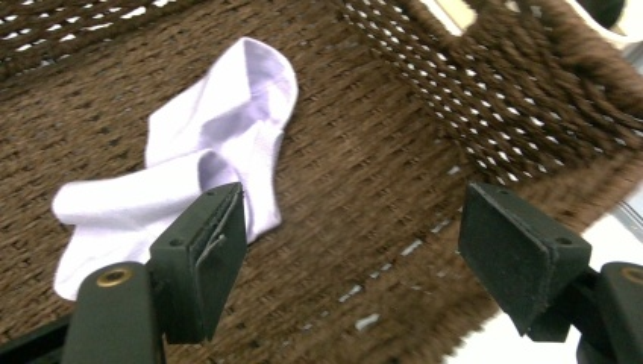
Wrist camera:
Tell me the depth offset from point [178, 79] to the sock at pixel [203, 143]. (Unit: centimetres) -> Just about -3.4 cm.
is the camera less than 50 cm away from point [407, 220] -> Yes
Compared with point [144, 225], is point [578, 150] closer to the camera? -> Yes
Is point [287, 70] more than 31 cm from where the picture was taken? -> No
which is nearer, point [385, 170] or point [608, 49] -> Point [608, 49] is closer to the camera.
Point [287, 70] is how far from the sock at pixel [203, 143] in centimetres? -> That's roughly 7.0 cm.
